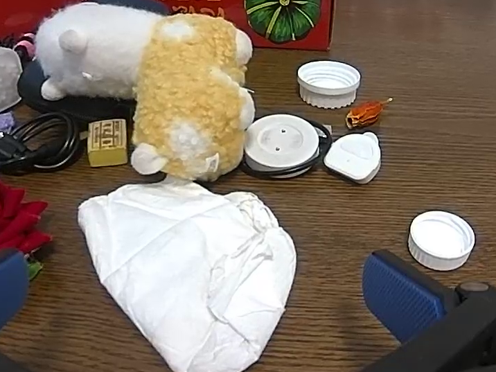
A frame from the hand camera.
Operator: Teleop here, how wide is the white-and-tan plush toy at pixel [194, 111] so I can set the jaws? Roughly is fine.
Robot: Roughly 6 cm.
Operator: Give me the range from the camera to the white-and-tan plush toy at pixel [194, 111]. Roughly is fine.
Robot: Roughly 24 cm.
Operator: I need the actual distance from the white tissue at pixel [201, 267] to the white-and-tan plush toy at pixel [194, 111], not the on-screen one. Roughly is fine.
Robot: Roughly 7 cm.
